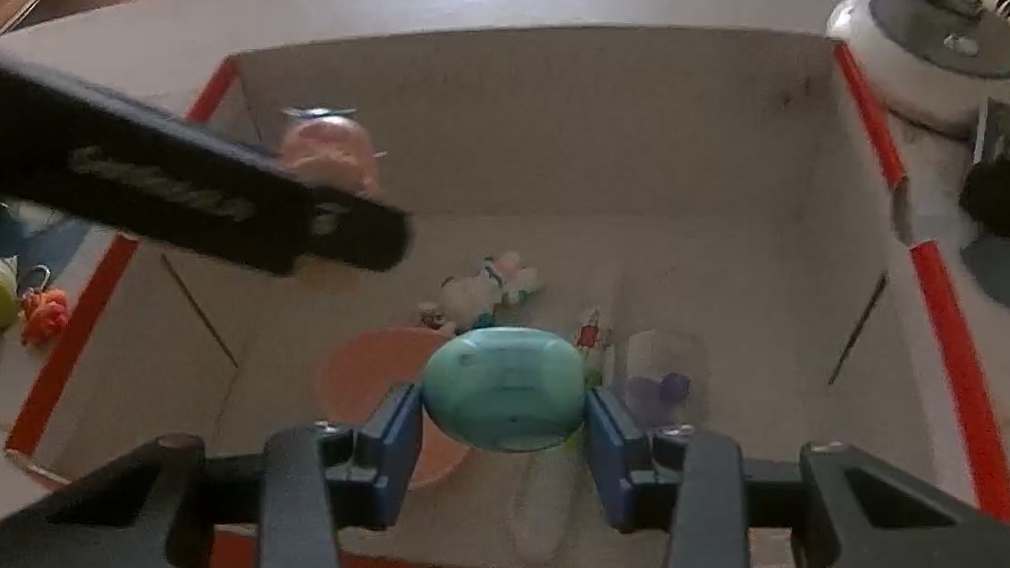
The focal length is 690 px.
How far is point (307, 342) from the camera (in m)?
0.30
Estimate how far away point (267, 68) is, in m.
0.29
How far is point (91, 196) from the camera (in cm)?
10.9
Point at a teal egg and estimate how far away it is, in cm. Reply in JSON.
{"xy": [497, 386], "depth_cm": 12.5}
